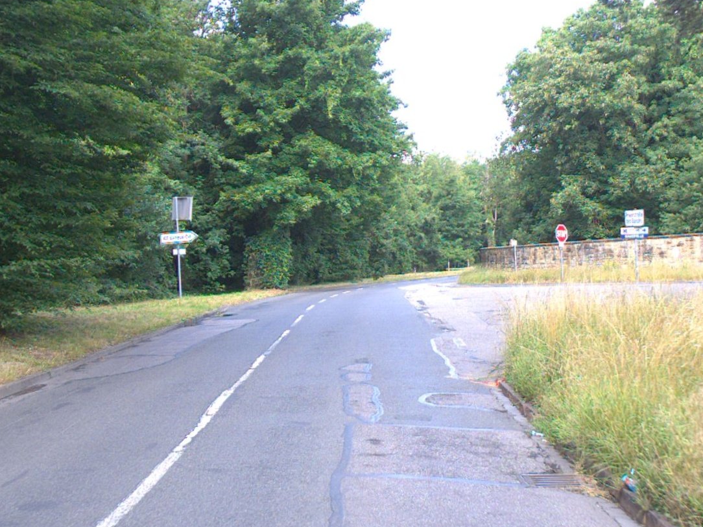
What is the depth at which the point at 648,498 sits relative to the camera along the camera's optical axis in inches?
258

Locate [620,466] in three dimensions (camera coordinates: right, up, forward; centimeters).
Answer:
(189, -136, 729)

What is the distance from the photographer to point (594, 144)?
75368mm

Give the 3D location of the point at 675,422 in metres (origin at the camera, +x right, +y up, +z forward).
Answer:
(2.02, -0.94, 6.48)

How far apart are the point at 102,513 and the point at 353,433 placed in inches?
130

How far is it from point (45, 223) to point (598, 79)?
60.2 m

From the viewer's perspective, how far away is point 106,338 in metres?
21.4

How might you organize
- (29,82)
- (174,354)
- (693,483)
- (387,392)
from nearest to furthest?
(693,483)
(387,392)
(174,354)
(29,82)

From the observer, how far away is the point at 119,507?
22.5 feet

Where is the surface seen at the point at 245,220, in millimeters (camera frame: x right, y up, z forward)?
(-6216, 2410, 61765)

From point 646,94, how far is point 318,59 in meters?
34.1

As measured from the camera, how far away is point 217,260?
55.4 meters

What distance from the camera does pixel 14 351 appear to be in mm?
17901

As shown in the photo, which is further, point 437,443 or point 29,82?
point 29,82

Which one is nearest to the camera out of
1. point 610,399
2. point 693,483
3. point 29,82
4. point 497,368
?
point 693,483

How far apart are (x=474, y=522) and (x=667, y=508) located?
121 centimetres

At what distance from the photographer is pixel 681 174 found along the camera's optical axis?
68.4 metres

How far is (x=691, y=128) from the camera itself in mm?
78851

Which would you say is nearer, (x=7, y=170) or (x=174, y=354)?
(x=174, y=354)

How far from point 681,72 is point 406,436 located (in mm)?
71533

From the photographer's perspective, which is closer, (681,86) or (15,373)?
(15,373)

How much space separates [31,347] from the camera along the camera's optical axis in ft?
61.2

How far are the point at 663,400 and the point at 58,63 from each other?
1430cm
